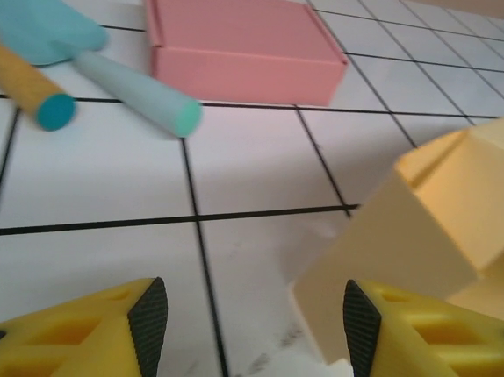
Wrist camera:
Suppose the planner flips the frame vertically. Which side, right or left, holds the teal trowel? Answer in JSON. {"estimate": "left"}
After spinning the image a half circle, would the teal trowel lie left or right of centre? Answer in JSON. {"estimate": "right"}
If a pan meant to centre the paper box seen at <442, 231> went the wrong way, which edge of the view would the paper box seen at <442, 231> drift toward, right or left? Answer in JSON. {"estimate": "right"}
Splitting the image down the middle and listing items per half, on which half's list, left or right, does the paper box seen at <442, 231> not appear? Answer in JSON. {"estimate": "left"}
